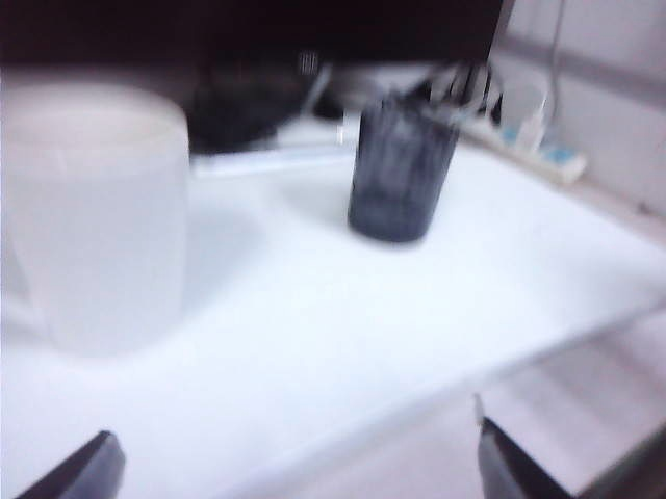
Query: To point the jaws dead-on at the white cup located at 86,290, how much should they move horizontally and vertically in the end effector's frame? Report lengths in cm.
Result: 10.9 centimetres to the left; 4.3 centimetres down
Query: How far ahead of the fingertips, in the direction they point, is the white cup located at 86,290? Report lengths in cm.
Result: ~11.7 centimetres
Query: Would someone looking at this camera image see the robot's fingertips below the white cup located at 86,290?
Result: yes
